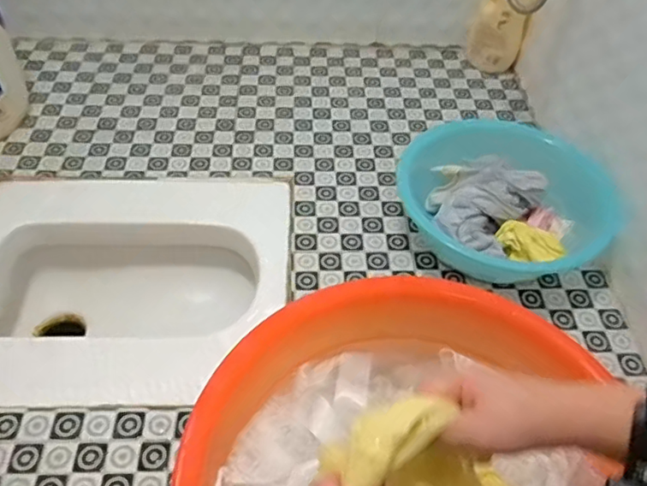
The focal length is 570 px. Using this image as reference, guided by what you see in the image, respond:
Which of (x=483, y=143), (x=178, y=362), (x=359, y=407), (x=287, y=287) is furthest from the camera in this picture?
(x=483, y=143)

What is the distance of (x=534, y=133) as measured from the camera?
91.2 centimetres

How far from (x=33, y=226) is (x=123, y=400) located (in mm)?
367

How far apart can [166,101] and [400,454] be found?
91.4 cm

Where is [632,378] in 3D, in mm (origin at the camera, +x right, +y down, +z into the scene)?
(418, 184, 769)

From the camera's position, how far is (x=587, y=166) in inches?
34.94

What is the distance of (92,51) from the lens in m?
1.190

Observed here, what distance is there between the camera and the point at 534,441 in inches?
15.55

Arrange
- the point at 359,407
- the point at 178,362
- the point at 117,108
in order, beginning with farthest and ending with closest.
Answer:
the point at 117,108, the point at 178,362, the point at 359,407

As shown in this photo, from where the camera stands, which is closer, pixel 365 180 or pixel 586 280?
pixel 586 280

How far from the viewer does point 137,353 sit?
75.7 cm

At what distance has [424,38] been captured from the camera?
47.20 inches

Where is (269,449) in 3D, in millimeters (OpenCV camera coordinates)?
(-58, 222, 610)

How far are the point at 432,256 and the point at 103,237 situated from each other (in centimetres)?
54.3

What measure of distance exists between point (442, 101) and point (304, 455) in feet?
2.553

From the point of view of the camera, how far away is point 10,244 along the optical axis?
91.2 centimetres

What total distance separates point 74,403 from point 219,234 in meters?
0.340

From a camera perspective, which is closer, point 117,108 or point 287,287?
point 287,287

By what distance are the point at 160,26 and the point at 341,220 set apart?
0.612 meters

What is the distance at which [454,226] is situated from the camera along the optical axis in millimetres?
838

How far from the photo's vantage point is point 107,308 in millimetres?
992

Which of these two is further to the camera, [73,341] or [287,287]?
[287,287]

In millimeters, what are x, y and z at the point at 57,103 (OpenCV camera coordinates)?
(-512, -268, 1095)
